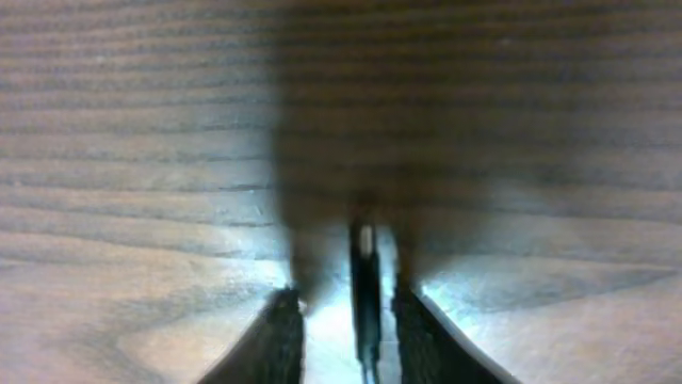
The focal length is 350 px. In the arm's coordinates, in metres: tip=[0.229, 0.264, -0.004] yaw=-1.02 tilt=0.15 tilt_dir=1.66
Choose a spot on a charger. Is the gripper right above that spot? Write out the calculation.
Charger: at (366, 271)
Going straight down, the gripper lands at: (340, 302)
Error right in the picture ≈ 0.007 m
Error up in the picture ≈ 0.012 m
Picture right, in the arm's axes = (cos(yaw), sin(yaw)) = (cos(-1.02), sin(-1.02)) = (0.523, -0.852)
Picture up, in the arm's axes = (-sin(yaw), cos(yaw)) = (0.852, 0.523)
Move = error right * picture right + error up * picture up = 0.007 * (0.523, -0.852) + 0.012 * (0.852, 0.523) = (0.014, 0.000) m
New position = tip + move = (0.229, 0.264) + (0.014, 0.000) = (0.243, 0.264) m
Length of the move = sqrt(0.014^2 + 0.000^2) = 0.014 m
Lined up (within 0.02 m)? 0.014 < 0.02, so yes
